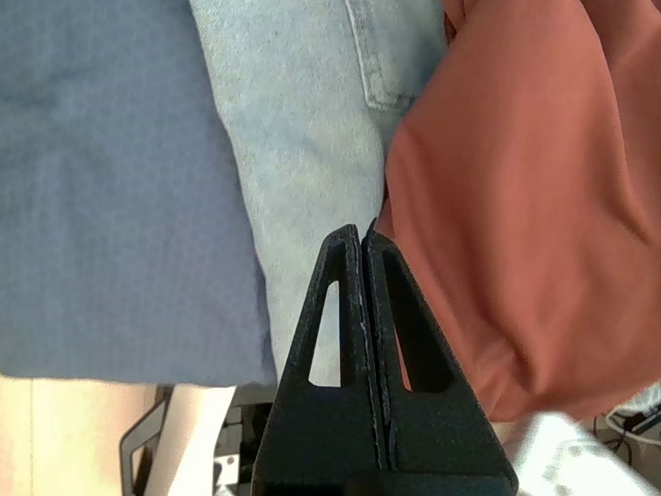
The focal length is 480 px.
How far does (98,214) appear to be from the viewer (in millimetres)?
257

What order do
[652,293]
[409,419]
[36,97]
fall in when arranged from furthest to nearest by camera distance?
[652,293], [36,97], [409,419]

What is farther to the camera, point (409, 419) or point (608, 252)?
point (608, 252)

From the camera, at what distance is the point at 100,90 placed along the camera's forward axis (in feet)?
0.768

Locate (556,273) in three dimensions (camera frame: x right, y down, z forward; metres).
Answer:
(0.148, 0.017, 0.315)

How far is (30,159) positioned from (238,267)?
124 mm

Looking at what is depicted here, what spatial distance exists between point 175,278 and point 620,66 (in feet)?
0.906

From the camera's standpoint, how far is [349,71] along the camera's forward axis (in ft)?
0.830

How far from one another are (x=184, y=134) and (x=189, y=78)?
2.8 centimetres

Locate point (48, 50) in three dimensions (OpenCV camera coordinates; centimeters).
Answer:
(-13.7, -9.6, 22.6)

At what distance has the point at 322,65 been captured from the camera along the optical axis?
248mm

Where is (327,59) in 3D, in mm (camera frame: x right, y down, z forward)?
(-2, -97, 247)

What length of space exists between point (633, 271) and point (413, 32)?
213 mm

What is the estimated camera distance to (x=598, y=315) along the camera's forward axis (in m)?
0.337

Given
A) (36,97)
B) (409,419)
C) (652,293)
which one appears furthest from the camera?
(652,293)

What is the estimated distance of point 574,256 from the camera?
0.312 m

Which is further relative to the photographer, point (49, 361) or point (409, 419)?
point (49, 361)

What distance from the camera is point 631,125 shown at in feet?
0.925

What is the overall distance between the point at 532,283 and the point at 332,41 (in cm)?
19.4

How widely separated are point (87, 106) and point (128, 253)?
0.081 meters

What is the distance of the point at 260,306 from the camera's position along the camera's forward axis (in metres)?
0.300

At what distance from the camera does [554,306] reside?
329mm
